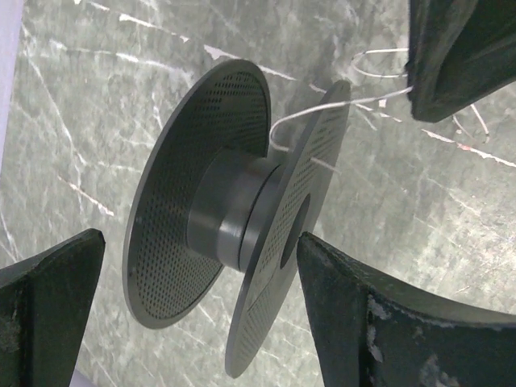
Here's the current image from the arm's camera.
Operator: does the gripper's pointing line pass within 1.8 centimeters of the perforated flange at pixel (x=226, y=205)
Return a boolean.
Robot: false
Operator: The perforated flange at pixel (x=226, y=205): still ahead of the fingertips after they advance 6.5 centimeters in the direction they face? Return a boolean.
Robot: false
